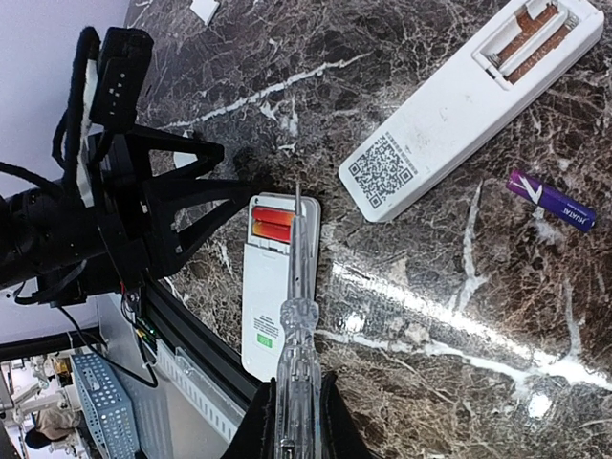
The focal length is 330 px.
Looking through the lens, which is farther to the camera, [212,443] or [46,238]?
[212,443]

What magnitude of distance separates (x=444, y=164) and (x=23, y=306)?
2.492ft

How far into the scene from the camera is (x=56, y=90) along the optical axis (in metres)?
0.458

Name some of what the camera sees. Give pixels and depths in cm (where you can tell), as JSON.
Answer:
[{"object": "loose purple battery", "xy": [550, 201], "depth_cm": 10.6}, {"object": "clear screwdriver", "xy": [298, 306]}]

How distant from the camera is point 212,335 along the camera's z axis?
296 millimetres

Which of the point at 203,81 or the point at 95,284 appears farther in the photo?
the point at 95,284

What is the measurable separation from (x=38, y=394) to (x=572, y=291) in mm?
1412

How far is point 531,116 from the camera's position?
114 millimetres

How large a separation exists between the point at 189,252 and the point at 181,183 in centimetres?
4.8

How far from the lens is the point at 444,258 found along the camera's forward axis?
15.0 cm

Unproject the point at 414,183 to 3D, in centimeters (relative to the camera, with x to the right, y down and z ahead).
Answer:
(5.2, -2.1, 13.7)

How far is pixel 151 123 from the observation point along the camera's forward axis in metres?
0.366

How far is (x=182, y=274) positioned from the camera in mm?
328

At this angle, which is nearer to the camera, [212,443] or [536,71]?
[536,71]

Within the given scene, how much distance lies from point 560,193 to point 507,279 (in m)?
0.047

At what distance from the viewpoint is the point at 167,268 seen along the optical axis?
0.192 meters

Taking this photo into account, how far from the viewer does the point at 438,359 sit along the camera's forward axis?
0.503 feet

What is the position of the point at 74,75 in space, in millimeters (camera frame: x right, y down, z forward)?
(-97, -67, 108)
